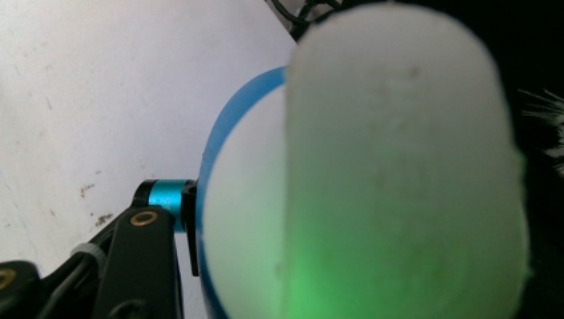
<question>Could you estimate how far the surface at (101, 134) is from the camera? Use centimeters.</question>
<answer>27.3 centimeters</answer>
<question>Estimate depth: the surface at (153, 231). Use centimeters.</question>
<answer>7.1 centimeters</answer>
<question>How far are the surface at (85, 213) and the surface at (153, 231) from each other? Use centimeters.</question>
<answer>23.7 centimeters</answer>
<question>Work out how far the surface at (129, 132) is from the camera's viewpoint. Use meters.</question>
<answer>0.273 meters</answer>
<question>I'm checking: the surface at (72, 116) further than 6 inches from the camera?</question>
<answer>yes</answer>
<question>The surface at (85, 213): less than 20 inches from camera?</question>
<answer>yes</answer>
